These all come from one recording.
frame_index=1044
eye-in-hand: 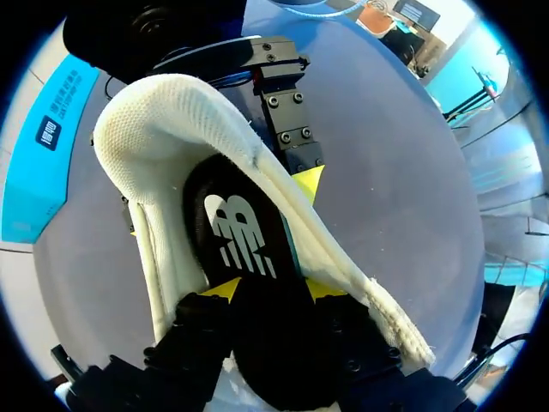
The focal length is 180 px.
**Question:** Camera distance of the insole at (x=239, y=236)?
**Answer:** The insole at (x=239, y=236) sits about 0.103 m away.

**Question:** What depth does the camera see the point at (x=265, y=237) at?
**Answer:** 0.097 m, roughly.

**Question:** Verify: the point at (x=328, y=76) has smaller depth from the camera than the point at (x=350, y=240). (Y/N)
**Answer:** N

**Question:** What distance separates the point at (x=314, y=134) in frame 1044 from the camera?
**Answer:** The point at (x=314, y=134) in frame 1044 sits about 0.158 m away.

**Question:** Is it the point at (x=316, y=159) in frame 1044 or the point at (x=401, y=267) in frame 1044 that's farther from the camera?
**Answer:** The point at (x=401, y=267) in frame 1044, it's more distant.

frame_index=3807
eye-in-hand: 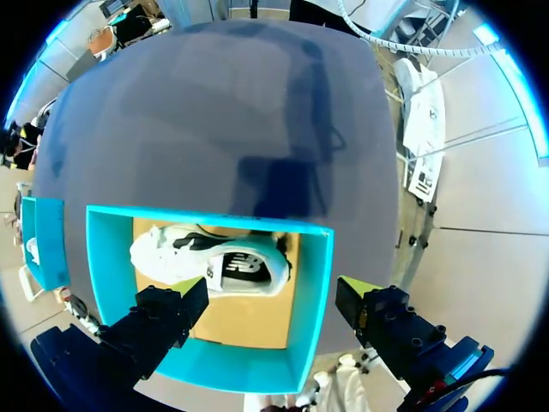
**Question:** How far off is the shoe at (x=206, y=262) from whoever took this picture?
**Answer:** About 0.224 m.

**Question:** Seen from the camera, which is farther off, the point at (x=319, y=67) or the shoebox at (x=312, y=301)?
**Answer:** The point at (x=319, y=67) is further away.

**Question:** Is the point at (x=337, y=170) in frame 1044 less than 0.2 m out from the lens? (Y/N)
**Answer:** Y

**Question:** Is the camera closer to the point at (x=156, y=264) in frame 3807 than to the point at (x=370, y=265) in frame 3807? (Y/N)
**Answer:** Y

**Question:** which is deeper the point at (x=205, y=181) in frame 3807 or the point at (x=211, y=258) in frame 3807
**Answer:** That would be the point at (x=205, y=181) in frame 3807.

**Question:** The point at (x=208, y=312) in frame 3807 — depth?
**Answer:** I'd say 0.317 m.

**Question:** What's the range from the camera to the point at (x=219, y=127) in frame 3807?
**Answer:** That's 0.329 m.

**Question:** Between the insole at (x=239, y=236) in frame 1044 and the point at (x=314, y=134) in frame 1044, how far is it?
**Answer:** It comes to 0.118 m.

